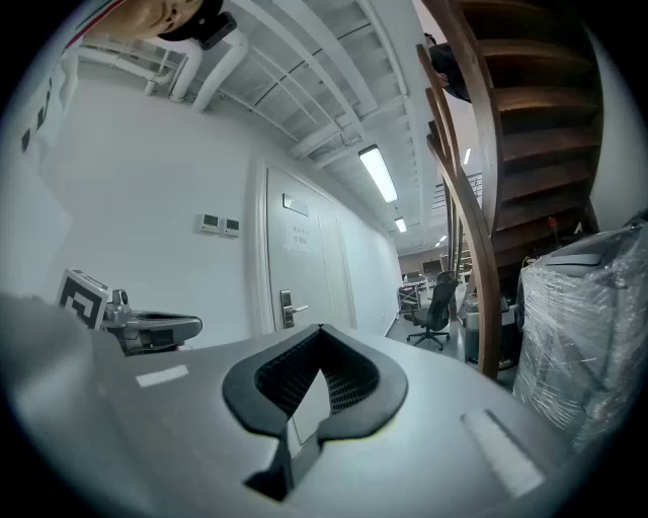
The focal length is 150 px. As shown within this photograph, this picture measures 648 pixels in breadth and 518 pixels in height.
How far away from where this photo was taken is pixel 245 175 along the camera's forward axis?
0.79m

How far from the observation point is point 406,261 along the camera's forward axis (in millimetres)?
4037

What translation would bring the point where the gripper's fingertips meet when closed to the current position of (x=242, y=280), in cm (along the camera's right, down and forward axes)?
(-38.2, 6.9, 56.7)

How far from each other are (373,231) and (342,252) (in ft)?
4.68

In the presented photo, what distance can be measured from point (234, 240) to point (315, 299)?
2.184ft

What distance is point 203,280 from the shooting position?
1.731 feet

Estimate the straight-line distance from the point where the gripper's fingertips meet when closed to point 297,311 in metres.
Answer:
0.82

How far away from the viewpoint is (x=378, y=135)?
1.24 metres

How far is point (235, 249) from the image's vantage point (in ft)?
2.21

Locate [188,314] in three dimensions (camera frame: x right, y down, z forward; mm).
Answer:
(-519, 226, 452)

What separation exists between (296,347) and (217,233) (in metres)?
0.73

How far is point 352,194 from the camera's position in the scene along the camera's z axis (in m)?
2.27

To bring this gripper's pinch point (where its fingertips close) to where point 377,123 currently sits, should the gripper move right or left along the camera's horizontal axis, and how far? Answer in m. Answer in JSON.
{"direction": "right", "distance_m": 0.496}

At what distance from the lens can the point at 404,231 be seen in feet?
10.49

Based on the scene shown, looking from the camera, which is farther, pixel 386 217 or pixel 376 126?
pixel 386 217

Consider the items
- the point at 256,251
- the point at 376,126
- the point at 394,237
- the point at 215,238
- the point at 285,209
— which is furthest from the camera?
the point at 394,237

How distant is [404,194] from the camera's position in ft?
7.78

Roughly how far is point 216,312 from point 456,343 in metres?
2.55

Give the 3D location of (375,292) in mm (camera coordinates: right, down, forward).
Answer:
(737, 544, 2114)

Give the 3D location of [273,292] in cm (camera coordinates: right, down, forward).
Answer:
(-27.6, 20.7, 80.4)

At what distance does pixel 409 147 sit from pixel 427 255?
11.055 feet

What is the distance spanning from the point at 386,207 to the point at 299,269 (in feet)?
8.15

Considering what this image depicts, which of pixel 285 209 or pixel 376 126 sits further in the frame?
pixel 376 126

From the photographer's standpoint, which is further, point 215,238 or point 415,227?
point 415,227

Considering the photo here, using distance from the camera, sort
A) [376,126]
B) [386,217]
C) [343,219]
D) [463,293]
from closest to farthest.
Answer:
[376,126]
[343,219]
[463,293]
[386,217]

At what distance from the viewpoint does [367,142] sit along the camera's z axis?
1077 millimetres

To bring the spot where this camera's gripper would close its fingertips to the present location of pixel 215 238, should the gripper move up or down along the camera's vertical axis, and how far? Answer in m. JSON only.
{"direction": "up", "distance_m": 0.130}
